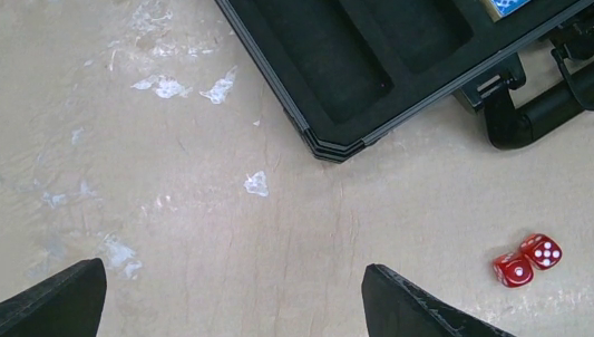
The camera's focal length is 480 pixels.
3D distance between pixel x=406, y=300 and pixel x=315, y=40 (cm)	22
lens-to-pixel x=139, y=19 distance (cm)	33
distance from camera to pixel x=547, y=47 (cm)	33
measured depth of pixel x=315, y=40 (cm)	30
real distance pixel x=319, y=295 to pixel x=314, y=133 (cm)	12
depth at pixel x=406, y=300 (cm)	11
